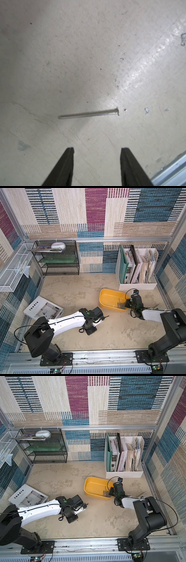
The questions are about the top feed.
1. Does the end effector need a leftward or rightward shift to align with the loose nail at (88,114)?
Relative to the gripper, the loose nail at (88,114) is on the left.
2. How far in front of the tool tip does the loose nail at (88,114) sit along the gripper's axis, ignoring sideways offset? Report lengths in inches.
Measured along the approach axis, the fingertips are short of the loose nail at (88,114) by 2.1 inches.
